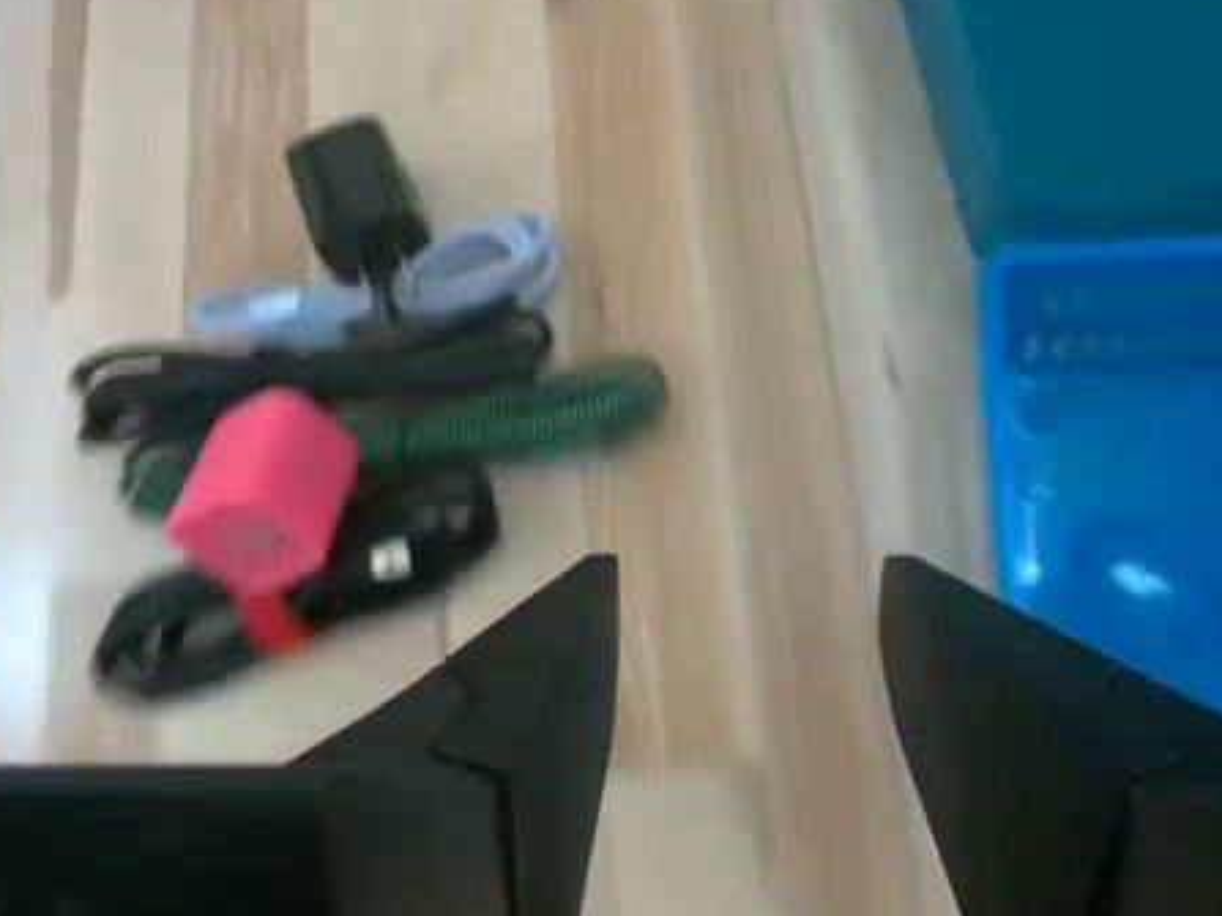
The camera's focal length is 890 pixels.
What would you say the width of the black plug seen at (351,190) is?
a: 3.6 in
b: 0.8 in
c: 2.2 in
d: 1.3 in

d

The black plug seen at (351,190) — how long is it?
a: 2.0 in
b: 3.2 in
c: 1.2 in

a

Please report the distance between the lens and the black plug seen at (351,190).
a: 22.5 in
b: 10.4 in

b

